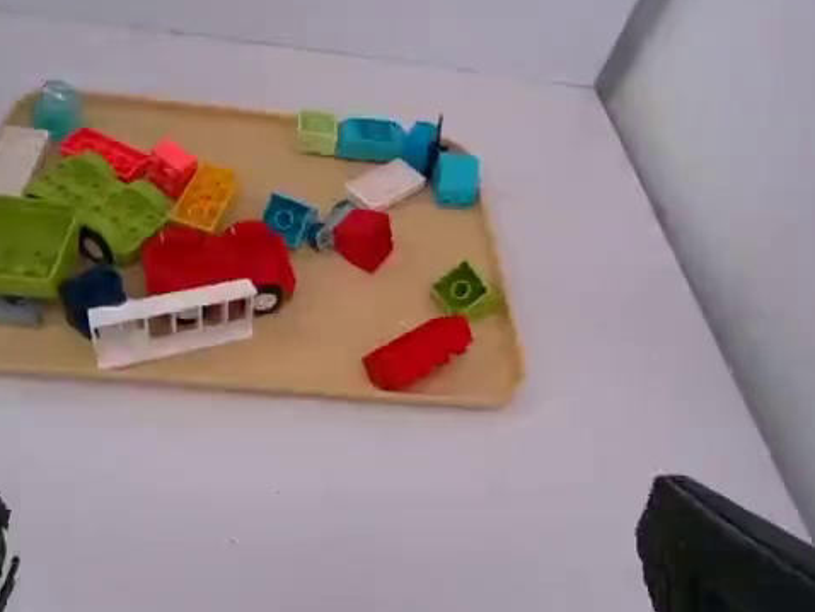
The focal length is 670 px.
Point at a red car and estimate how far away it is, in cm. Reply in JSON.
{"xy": [181, 256], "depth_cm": 42.9}
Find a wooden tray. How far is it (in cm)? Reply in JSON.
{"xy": [307, 348], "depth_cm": 43.0}
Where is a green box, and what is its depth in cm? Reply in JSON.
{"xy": [11, 246], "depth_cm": 42.1}
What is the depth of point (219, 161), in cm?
53.6
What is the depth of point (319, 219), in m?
0.509
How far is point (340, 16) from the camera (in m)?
0.654
